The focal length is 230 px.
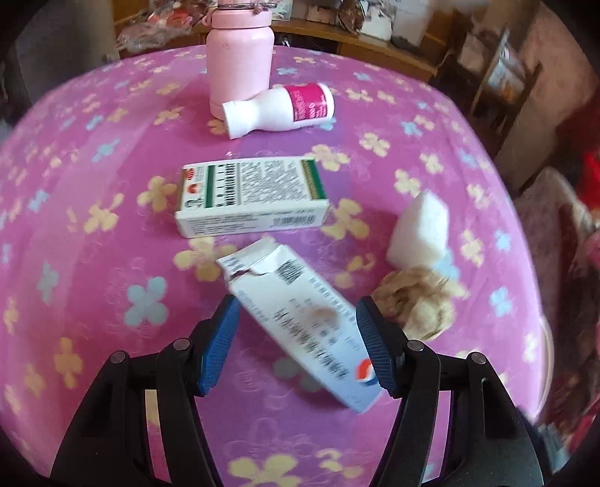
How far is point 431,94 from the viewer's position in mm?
396

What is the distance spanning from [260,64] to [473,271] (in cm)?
29.1

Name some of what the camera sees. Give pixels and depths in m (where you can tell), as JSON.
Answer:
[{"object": "crumpled tan paper ball", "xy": [420, 300], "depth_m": 0.121}, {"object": "white foam block", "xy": [420, 229], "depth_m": 0.138}, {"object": "upright pink flask", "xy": [240, 56], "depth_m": 0.153}, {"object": "pink label", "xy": [309, 103], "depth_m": 0.191}, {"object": "pink flowered tablecloth", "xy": [94, 262]}]

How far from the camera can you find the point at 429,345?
143 millimetres

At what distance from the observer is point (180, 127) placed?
0.21 m

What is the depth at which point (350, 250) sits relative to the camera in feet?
0.56

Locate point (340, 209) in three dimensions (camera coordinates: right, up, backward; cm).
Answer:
(3.5, 2.9, -18.6)

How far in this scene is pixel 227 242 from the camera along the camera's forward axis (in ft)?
0.52

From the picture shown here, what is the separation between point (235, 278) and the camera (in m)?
0.13

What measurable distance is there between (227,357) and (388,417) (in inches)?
4.58

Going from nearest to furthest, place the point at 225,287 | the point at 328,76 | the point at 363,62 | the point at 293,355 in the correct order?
the point at 293,355 → the point at 225,287 → the point at 328,76 → the point at 363,62

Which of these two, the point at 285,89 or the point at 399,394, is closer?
the point at 399,394

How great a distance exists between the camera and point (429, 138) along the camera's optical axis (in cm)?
27.6

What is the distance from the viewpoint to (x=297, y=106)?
190 millimetres

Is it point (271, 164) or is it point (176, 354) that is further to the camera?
point (271, 164)

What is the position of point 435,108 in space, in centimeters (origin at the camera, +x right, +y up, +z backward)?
(28.4, 28.3, -35.2)

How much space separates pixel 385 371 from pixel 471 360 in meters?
0.04

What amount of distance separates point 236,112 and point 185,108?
11.2 centimetres
